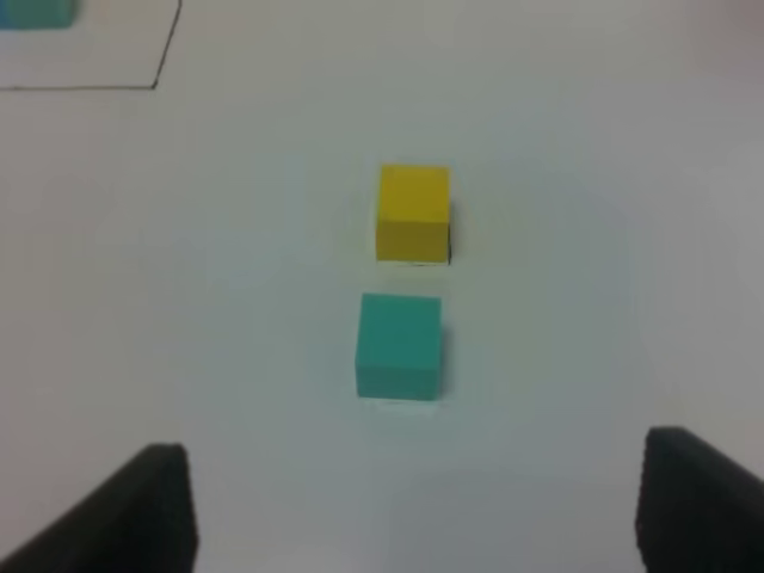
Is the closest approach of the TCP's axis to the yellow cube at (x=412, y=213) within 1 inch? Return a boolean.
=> False
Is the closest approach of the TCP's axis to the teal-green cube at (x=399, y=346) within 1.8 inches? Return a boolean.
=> False
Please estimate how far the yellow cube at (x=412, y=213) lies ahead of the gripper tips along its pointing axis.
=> About 11.2 inches
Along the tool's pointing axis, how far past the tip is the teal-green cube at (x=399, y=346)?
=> About 8.5 inches
